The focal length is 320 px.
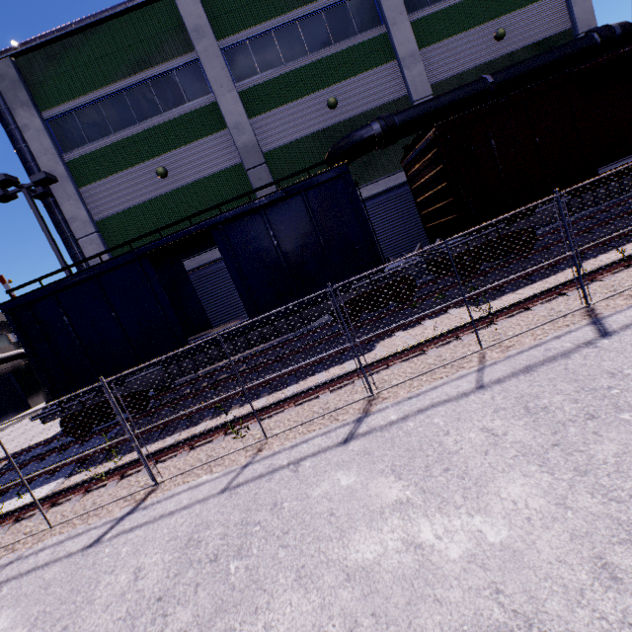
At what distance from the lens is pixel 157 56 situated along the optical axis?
1332cm

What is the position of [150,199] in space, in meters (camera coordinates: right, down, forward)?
(-7.34, -5.15, 14.02)

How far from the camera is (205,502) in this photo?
183 inches

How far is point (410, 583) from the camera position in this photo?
2.77m

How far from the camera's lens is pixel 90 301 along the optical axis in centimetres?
948

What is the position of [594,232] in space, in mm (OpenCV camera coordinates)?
(9111, -2725, 10320)

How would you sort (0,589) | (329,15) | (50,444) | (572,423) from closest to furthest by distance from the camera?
(572,423) → (0,589) → (50,444) → (329,15)

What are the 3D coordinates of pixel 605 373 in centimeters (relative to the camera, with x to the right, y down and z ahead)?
(381, 76, 416)

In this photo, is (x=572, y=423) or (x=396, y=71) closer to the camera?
(x=572, y=423)

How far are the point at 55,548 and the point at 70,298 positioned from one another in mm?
6867

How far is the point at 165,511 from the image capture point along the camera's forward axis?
4.84m

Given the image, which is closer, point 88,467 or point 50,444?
point 88,467

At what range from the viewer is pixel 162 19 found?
43.2ft

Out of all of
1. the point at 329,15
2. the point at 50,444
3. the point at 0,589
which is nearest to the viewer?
the point at 0,589

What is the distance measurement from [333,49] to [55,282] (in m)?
14.2

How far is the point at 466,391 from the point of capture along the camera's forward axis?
15.6 ft

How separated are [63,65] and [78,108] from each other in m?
1.65

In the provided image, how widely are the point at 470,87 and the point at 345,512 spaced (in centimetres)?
1585

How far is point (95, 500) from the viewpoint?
19.6 feet

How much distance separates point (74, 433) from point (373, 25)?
783 inches

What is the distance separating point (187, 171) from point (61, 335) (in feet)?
27.9

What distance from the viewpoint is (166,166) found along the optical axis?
45.5ft

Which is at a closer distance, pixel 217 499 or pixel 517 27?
pixel 217 499
